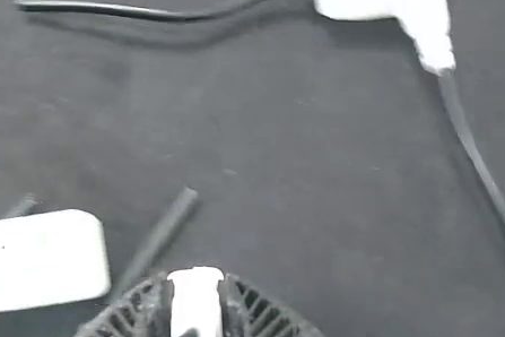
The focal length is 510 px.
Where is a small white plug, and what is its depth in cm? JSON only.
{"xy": [199, 326], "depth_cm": 12.1}
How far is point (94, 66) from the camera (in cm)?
22.6
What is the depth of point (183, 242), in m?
0.202
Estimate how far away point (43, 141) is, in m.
0.214
